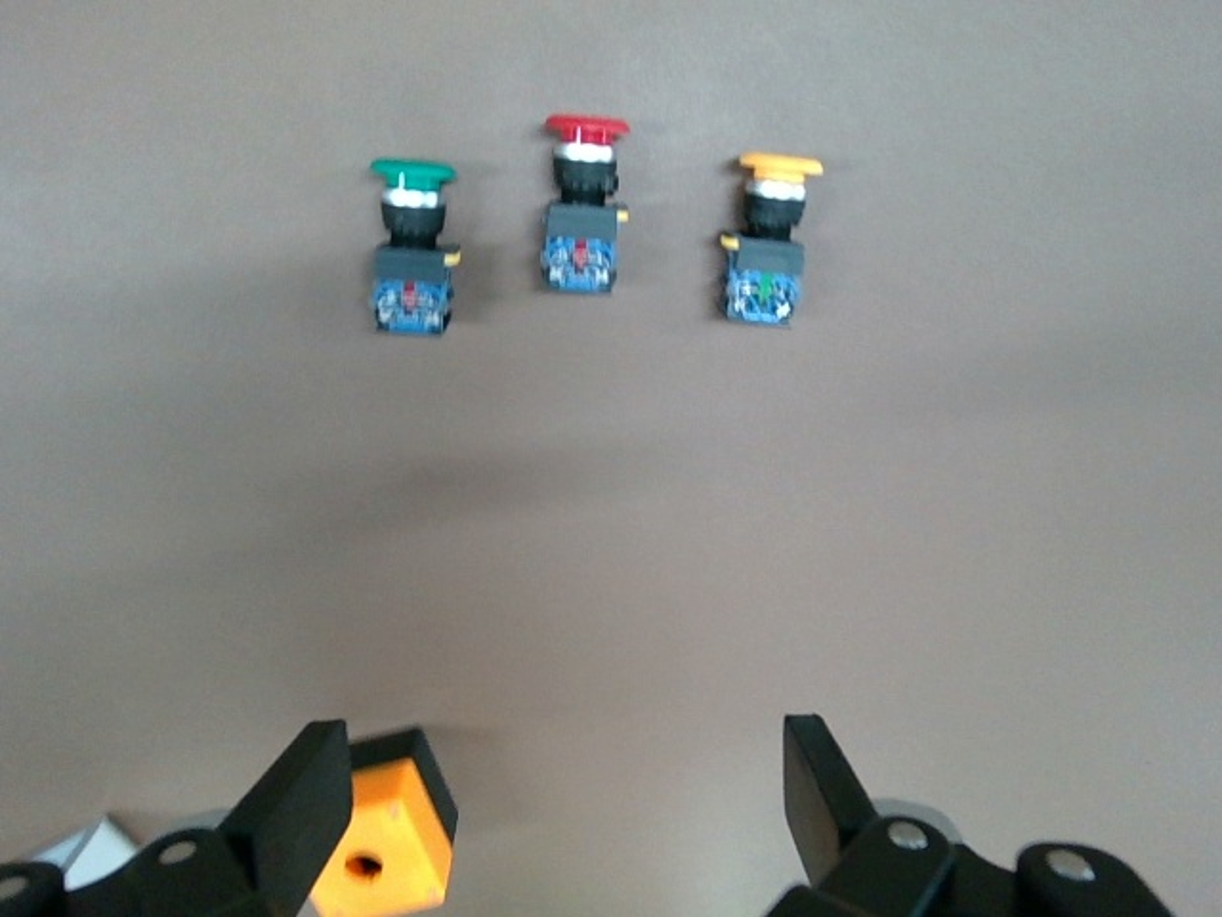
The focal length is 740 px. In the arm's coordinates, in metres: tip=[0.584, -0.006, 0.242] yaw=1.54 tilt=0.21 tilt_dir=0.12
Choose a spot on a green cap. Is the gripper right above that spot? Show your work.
Green cap: at (405, 172)
Going straight down, the gripper lands at: (574, 425)
Error right in the picture ≈ -0.071 m
Error up in the picture ≈ 0.127 m
Picture right, in the arm's axes = (cos(yaw), sin(yaw)) = (cos(1.54), sin(1.54)) = (0.031, 1.000)
Picture up, in the arm's axes = (-sin(yaw), cos(yaw)) = (-1.000, 0.031)
Move = error right × picture right + error up × picture up = -0.071 × (0.031, 1.000) + 0.127 × (-1.000, 0.031) = (-0.129, -0.067) m
Goal = tip + move = (0.584, -0.006) + (-0.129, -0.067) = (0.455, -0.073) m
Distance to move = √((-0.129)² + (-0.067)²) = 0.145 m
Lined up (within 0.02 m)? 0.145 ≥ 0.02, so no
